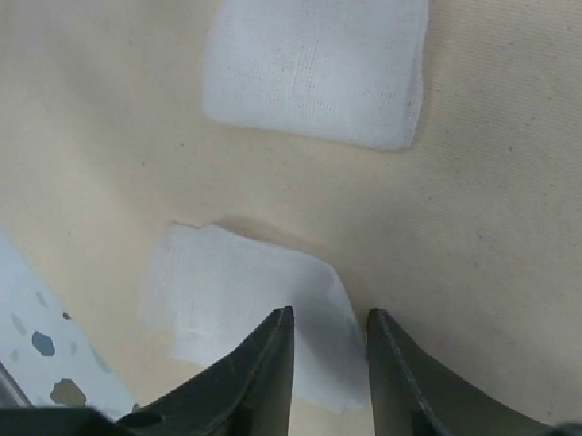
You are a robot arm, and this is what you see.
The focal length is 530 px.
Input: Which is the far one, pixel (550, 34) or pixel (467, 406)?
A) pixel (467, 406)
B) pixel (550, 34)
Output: B)
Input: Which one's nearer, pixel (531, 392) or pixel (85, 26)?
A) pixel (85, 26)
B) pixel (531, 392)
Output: B)
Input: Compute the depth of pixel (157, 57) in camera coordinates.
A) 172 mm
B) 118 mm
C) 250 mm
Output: A)
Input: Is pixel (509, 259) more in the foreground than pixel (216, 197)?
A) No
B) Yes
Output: B)
